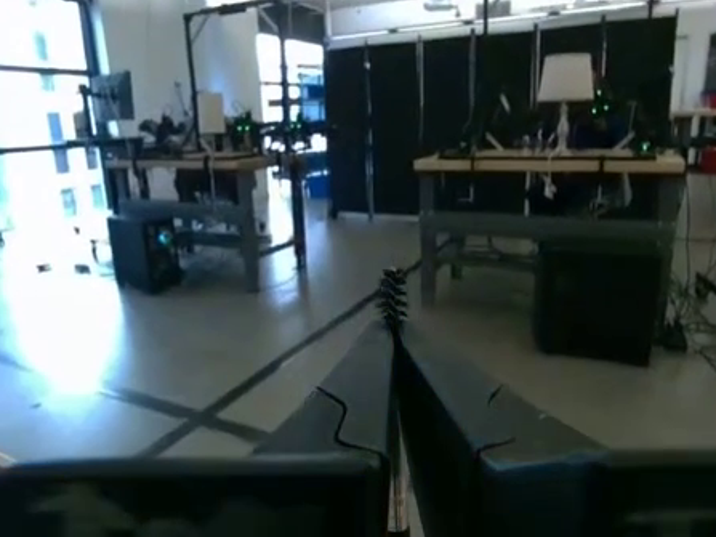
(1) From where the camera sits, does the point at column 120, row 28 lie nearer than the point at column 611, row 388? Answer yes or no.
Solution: No
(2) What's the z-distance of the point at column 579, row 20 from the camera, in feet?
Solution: 12.4 ft
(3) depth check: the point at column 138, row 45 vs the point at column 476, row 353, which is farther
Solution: The point at column 138, row 45
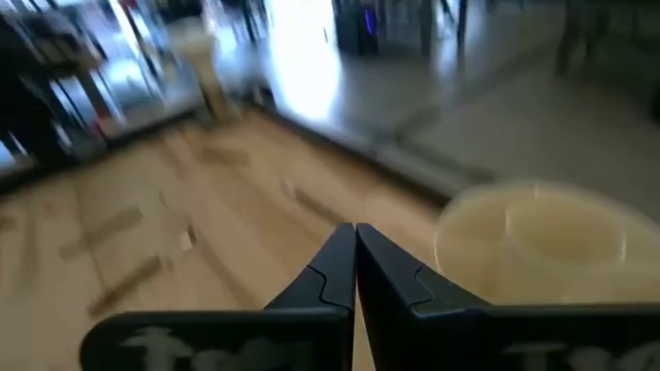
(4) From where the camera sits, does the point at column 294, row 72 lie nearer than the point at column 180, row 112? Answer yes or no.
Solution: No
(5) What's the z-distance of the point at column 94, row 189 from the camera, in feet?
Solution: 1.8 ft
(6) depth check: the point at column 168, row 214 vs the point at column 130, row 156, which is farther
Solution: The point at column 130, row 156
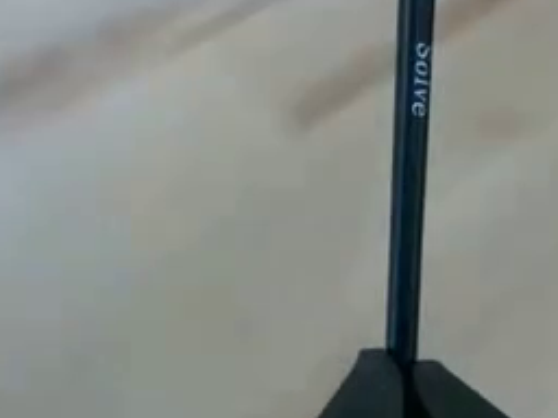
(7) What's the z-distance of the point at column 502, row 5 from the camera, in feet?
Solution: 0.7 ft
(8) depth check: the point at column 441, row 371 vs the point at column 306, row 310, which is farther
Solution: The point at column 306, row 310
